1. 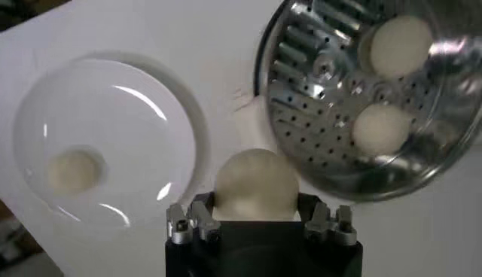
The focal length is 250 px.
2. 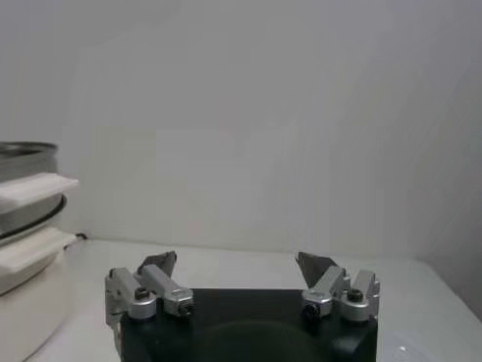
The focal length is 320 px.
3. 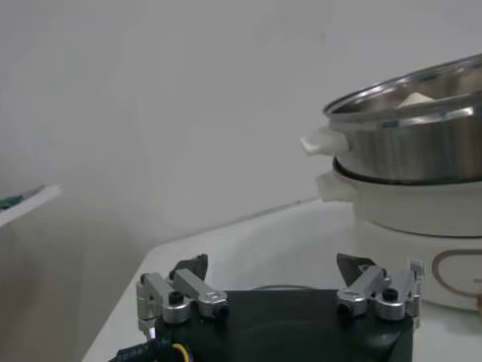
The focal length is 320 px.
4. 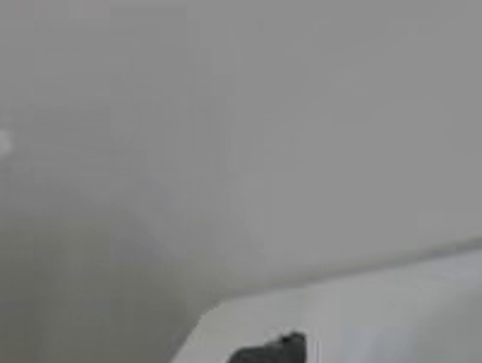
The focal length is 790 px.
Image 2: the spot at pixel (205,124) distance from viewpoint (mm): 572
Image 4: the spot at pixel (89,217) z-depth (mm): 795
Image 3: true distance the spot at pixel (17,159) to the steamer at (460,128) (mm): 819
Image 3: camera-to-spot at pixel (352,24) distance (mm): 617
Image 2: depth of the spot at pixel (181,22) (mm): 545
